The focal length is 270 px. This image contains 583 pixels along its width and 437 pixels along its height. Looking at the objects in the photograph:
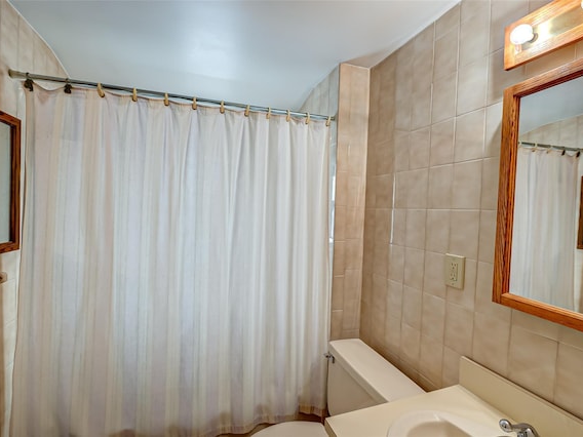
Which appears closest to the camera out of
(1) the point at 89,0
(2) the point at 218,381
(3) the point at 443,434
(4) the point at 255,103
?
(3) the point at 443,434

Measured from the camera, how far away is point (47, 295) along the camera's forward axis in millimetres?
1192

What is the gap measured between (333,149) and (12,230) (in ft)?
5.47

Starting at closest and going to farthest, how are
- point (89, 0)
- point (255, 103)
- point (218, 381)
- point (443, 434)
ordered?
point (443, 434)
point (89, 0)
point (218, 381)
point (255, 103)

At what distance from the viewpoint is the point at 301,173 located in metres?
1.57

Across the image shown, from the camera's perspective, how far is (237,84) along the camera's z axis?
1931mm

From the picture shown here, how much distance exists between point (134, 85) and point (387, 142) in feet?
6.10

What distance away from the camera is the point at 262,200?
151cm

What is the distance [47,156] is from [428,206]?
1744mm

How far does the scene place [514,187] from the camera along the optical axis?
89 cm

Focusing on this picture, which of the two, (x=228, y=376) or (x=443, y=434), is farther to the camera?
(x=228, y=376)

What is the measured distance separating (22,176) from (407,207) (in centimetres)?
188

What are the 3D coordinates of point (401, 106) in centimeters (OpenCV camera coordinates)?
(57, -58, 140)

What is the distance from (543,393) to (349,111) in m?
1.48

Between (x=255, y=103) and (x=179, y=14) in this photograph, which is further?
(x=255, y=103)

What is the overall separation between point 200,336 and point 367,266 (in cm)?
104

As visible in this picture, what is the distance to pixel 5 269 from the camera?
1189mm

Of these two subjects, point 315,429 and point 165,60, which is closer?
point 315,429

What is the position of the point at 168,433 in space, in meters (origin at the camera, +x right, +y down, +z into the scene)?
(-0.64, 1.12, 1.37)

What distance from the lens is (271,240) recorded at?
1548mm

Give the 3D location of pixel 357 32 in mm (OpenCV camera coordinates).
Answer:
(325, -923, 1328)

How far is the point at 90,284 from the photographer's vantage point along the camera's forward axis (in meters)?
1.24

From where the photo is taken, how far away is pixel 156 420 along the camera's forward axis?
1364mm
